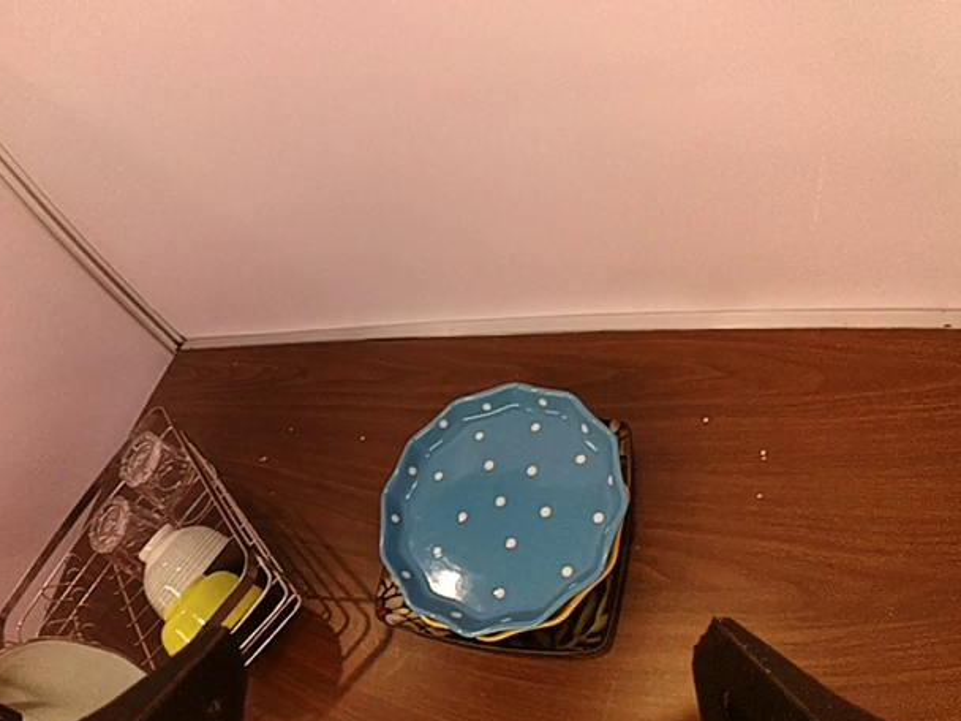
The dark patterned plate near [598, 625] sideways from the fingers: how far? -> Right by 9.0 cm
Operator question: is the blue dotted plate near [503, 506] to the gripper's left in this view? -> No
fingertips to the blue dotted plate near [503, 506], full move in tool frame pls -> Right by 2.8 cm, then down by 16.0 cm, then forward by 25.9 cm
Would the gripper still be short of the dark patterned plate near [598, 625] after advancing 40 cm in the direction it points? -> No
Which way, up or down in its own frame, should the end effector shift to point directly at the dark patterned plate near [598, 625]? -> Down
